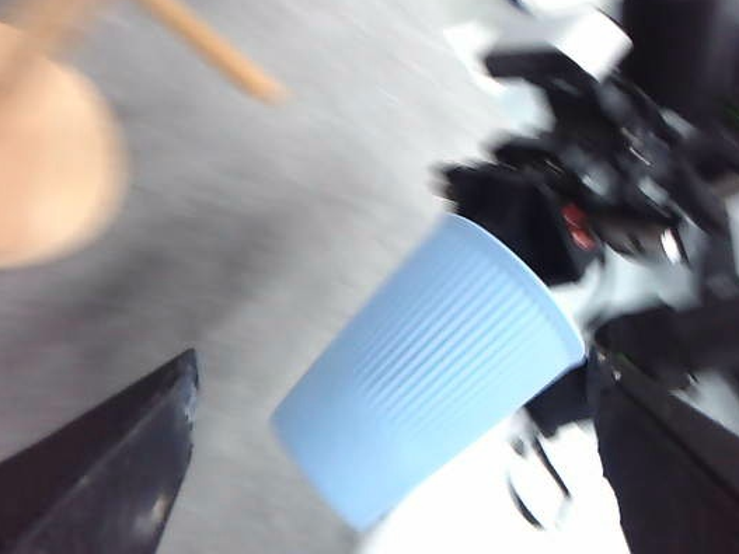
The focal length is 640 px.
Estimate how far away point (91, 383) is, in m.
0.31
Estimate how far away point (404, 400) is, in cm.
20.3
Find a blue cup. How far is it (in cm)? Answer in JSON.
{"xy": [464, 335], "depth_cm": 20.1}
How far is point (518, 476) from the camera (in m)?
0.52
